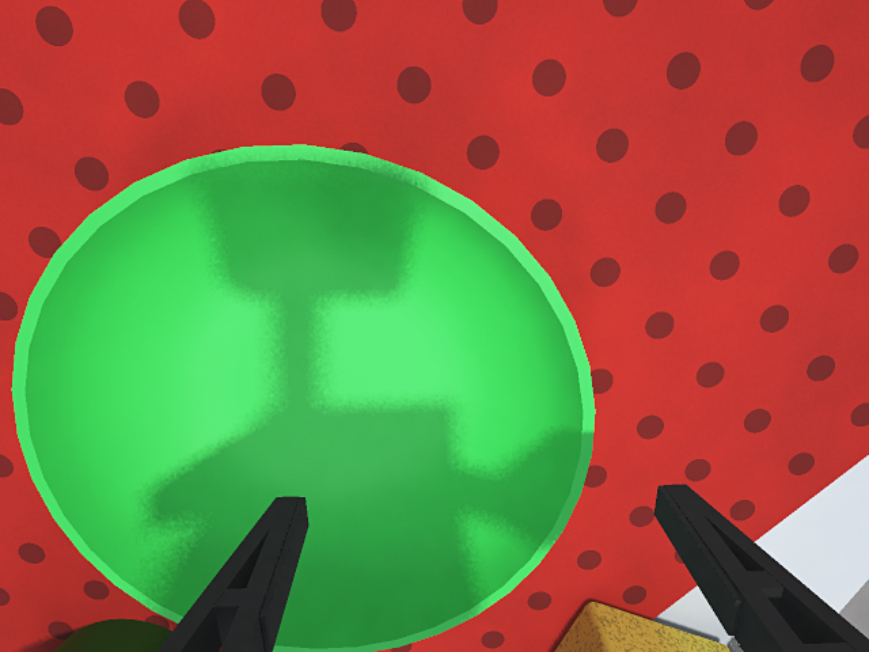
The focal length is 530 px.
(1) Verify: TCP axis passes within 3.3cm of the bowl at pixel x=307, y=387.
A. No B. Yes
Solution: A
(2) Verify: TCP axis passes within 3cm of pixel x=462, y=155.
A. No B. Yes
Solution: A
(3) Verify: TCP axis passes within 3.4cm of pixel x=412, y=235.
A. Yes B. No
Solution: B
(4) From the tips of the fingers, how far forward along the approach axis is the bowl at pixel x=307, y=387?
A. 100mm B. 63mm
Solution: B
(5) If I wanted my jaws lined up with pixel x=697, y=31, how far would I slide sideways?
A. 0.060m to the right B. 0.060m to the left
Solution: A
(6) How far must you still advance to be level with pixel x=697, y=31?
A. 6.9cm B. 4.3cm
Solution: A
